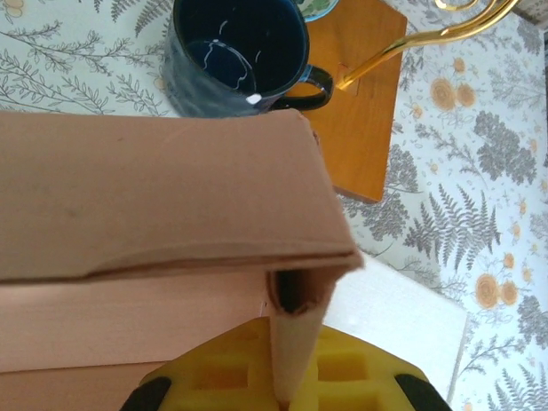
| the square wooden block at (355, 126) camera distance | 327 mm |
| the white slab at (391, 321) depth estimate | 302 mm |
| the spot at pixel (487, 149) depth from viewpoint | 433 mm |
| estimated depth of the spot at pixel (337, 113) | 320 mm |
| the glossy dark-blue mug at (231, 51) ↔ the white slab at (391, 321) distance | 270 mm |
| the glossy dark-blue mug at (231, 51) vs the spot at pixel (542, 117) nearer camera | the glossy dark-blue mug at (231, 51) |
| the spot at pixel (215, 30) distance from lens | 266 mm |
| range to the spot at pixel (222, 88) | 202 mm |
